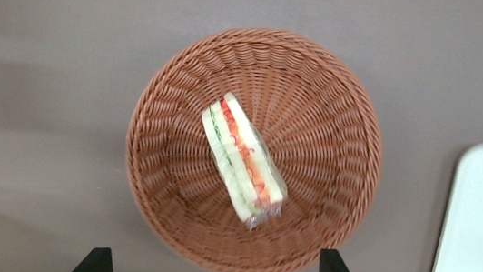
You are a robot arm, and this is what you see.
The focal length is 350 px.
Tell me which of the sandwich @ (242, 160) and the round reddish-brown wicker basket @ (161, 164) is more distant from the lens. It would be the round reddish-brown wicker basket.
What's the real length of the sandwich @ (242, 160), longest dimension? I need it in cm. 14.2 centimetres or so.
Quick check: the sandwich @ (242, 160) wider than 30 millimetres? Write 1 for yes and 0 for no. 1
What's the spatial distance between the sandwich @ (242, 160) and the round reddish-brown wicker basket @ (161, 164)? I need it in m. Approximately 0.131 metres.
